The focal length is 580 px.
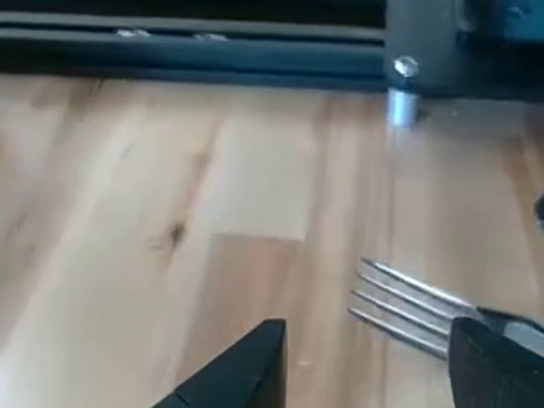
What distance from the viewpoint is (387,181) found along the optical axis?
0.23 meters

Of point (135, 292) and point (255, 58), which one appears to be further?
point (255, 58)

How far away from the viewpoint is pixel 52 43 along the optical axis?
0.28 m

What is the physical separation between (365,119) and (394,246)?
7.3cm

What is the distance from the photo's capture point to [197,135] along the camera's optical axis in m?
0.26

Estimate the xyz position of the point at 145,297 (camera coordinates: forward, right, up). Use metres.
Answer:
(0.202, -0.043, -0.032)

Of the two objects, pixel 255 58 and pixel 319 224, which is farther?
pixel 255 58

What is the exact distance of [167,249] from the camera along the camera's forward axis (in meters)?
0.22

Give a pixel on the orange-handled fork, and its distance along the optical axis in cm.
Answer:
(412,308), 18.8 cm

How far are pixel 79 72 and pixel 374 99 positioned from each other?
0.14 m

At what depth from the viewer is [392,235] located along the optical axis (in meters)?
0.21

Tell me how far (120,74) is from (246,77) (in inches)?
2.41

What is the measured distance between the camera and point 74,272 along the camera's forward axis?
0.21 m

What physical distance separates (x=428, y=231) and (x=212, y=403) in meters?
0.15

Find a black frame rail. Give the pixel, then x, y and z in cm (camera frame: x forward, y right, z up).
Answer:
(160,0), at (31.6, -5.7, 10.5)

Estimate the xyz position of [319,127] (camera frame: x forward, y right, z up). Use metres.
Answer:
(0.256, 0.021, 0.033)

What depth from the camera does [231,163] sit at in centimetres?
24.4

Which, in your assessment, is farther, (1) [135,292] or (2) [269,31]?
(2) [269,31]

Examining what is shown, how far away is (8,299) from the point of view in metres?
0.21
